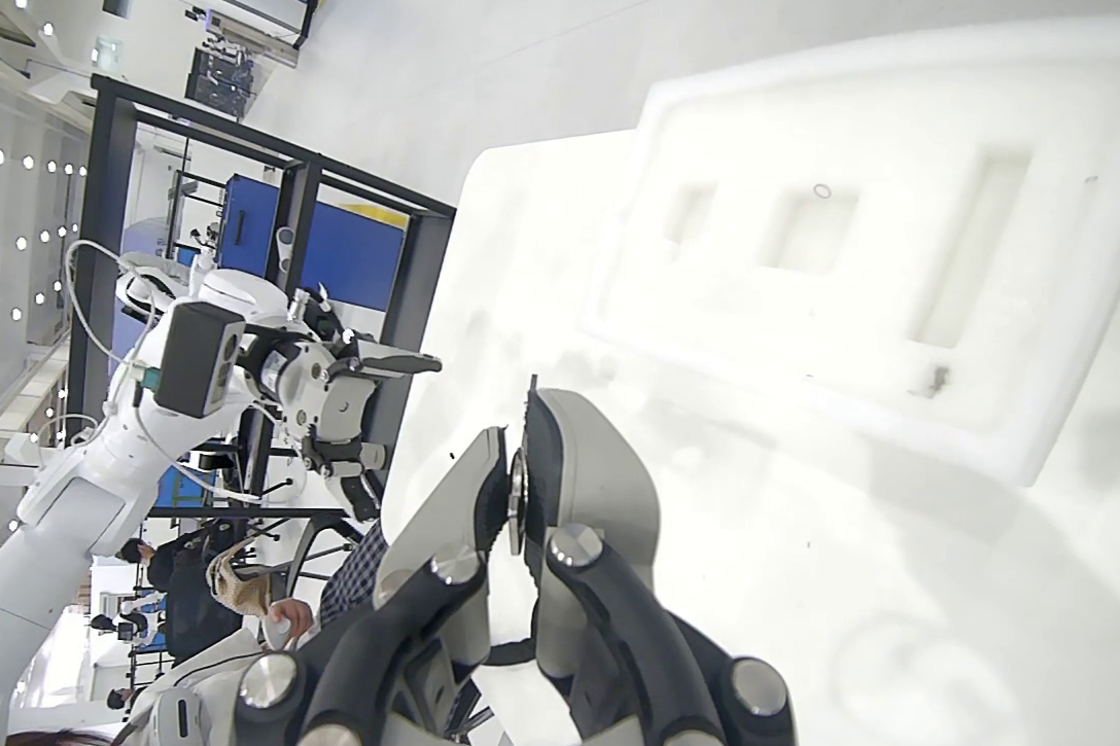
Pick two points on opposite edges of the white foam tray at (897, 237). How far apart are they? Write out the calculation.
True size ~ 20.1 cm
Opposite edges: (817, 410), (938, 31)
Size in the image = sqrt((938 - 817)**2 + (410 - 31)**2) = 398 px
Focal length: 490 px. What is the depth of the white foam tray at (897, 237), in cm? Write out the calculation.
Distance = focal length * true size / size in the image = 490 * 20.1 / 398 = 24.7 cm
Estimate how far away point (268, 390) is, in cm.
39.3
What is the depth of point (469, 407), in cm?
64.1
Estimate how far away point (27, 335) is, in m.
4.95
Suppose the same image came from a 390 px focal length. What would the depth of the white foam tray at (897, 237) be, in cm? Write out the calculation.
Distance = focal length * true size / size in the image = 390 * 20.1 / 398 = 19.7 cm
